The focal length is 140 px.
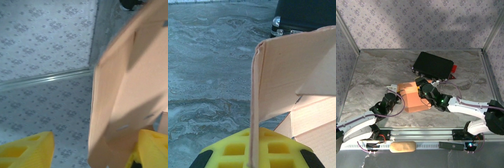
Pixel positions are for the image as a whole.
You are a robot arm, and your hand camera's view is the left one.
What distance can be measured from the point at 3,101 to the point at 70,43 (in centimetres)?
44.7

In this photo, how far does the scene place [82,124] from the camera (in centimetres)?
69.4

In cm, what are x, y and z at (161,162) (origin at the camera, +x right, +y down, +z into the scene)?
(3.5, 3.6, 6.1)

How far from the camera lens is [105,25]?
0.50m

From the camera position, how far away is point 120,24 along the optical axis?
402mm

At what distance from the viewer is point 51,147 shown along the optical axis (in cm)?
9.3

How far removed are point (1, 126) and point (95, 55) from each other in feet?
1.79

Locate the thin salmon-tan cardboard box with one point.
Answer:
(151, 70)

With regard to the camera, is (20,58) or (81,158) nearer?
(81,158)

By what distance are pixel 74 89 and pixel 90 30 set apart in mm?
330

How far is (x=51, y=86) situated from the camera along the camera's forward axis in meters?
0.80

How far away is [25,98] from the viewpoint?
0.75 metres

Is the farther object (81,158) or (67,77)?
(67,77)

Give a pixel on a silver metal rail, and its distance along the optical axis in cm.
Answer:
(37, 81), 80.3 cm

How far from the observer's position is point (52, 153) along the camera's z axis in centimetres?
9.4

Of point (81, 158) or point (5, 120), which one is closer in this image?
point (81, 158)

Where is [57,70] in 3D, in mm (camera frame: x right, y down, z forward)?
(-151, -75, 817)

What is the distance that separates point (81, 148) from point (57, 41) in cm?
49.8

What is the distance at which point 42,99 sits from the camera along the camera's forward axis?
75.8 cm
